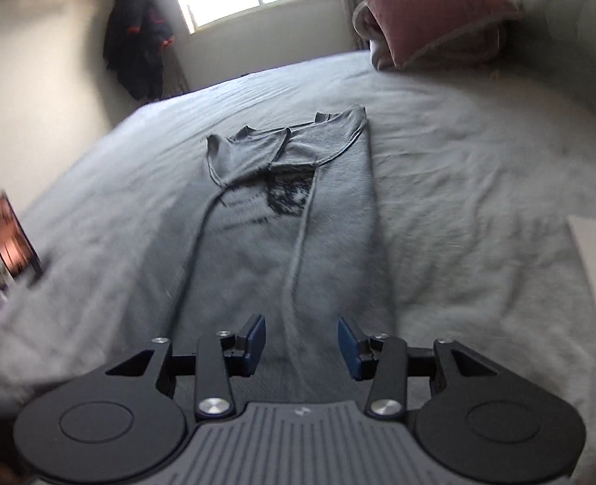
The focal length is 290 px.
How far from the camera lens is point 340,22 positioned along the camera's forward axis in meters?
1.85

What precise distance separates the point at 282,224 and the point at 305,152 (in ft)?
0.58

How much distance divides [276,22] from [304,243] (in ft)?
8.17

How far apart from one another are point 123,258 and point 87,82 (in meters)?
2.42

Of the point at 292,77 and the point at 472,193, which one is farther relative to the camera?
the point at 292,77

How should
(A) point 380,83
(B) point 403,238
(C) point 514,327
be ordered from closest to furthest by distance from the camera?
(C) point 514,327 → (B) point 403,238 → (A) point 380,83

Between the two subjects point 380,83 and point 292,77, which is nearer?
point 380,83

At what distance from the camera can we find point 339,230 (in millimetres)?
286

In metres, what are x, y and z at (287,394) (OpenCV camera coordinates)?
(-0.007, 0.103, 0.180)

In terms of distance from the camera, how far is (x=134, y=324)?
0.872 ft

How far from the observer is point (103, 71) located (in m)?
1.82

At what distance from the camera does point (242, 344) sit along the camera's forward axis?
10.2 cm

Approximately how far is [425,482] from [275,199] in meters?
0.35

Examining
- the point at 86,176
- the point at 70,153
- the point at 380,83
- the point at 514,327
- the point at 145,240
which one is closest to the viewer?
the point at 514,327

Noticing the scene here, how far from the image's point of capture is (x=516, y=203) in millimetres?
262

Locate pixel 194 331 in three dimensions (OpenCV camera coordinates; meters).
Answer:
(-0.094, 0.079, 0.243)

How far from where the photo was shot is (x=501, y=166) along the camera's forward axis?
12.40 inches

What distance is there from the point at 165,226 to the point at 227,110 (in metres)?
0.58

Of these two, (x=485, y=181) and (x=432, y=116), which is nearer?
(x=485, y=181)

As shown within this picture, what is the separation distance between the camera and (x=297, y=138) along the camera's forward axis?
1.667ft

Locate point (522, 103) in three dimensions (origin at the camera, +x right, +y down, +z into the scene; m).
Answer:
(0.475, -0.303, 0.433)

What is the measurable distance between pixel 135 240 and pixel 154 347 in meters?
0.38

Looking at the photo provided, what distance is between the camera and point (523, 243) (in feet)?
0.73
